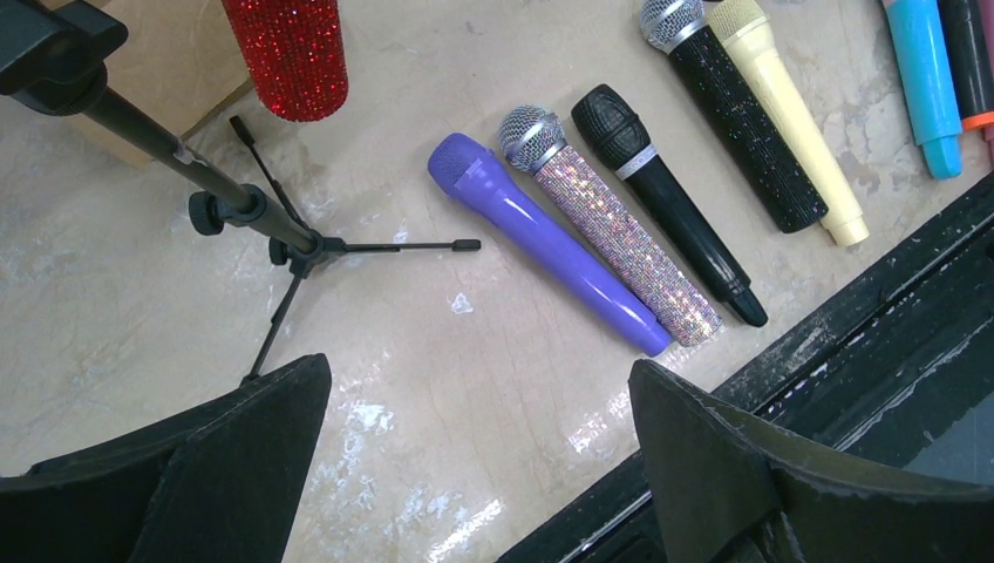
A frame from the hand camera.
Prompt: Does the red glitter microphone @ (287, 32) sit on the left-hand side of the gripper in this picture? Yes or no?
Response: yes

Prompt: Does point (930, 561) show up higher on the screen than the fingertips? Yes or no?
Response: no

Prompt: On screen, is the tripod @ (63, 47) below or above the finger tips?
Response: above

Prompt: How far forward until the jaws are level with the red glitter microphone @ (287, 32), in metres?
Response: 0.105 m

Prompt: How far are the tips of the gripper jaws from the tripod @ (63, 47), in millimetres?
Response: 126 mm

